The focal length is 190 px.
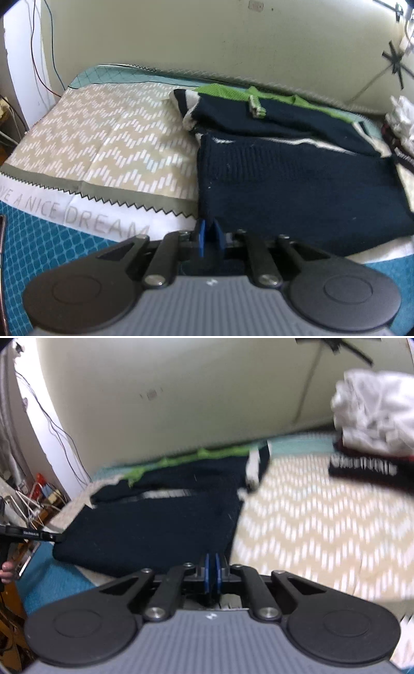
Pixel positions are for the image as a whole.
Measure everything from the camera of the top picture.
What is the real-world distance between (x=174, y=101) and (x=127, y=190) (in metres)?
0.17

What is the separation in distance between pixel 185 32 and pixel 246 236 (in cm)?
43.6

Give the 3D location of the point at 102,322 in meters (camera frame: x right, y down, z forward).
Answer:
(-0.030, 0.040, 0.035)

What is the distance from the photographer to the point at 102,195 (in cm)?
17.9

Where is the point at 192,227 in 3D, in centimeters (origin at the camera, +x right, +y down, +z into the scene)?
(-1.8, 4.8, 17.4)

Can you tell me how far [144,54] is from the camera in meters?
0.38

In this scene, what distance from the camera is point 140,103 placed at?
0.29 meters

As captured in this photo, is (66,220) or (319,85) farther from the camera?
(319,85)

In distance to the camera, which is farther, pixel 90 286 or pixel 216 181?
pixel 216 181

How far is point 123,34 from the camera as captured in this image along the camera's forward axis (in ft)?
1.08

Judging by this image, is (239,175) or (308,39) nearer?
(239,175)

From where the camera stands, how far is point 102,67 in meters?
0.37

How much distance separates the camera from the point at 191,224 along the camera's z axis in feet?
0.58

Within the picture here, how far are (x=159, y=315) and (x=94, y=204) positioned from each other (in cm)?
16.6

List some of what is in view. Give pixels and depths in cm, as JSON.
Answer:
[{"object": "chevron bedspread", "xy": [103, 144], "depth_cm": 22.5}, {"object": "navy sweater", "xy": [298, 181], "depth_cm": 20.3}]

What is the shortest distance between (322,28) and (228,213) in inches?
19.10

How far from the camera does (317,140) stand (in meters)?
0.29

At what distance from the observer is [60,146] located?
0.705ft
